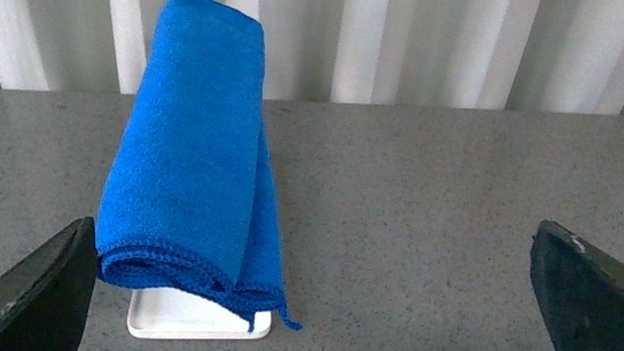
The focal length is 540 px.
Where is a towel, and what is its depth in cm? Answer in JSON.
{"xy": [188, 148], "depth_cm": 34.7}
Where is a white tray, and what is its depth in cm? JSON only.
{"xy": [184, 319], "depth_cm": 40.6}
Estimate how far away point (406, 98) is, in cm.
74.1
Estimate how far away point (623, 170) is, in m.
0.608
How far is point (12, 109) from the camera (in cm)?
66.9
